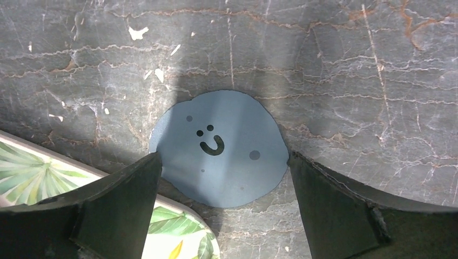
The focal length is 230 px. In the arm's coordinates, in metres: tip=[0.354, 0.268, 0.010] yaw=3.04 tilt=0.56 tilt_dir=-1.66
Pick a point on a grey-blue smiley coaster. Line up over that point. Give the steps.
Grey-blue smiley coaster: pixel (216, 140)
Spot straight below the gripper: (225, 154)
Error right in the picture ~ -0.005 m
Error up in the picture ~ 0.011 m
Picture right, in the arm's axes = (cos(yaw), sin(yaw)) = (cos(3.04), sin(3.04)) = (-0.995, 0.101)
Picture up, in the arm's axes = (-sin(yaw), cos(yaw)) = (-0.101, -0.995)
Move = error right * picture right + error up * picture up = -0.005 * (-0.995, 0.101) + 0.011 * (-0.101, -0.995) = (0.004, -0.011) m
New position = tip + move = (0.354, 0.268) + (0.004, -0.011) = (0.358, 0.257) m
Distance to move = sqrt(0.004**2 + (-0.011)**2) = 0.012 m
Lined up to begin with (within 0.02 m)? 0.012 < 0.02, so yes
